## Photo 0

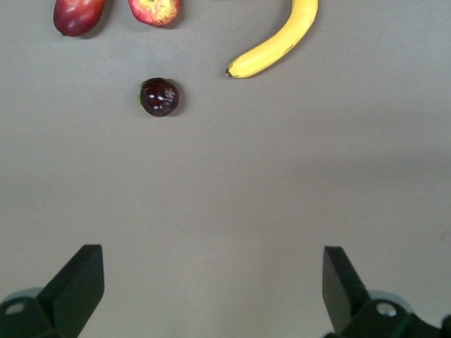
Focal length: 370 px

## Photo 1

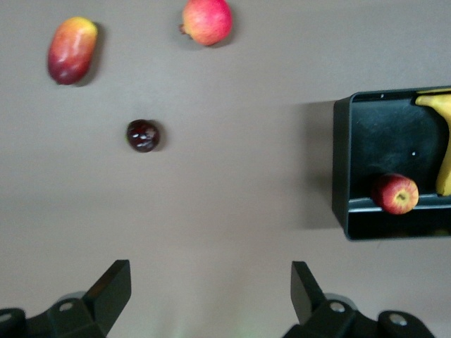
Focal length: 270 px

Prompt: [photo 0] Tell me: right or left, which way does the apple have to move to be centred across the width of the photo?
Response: Right

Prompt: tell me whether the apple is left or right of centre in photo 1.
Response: Right

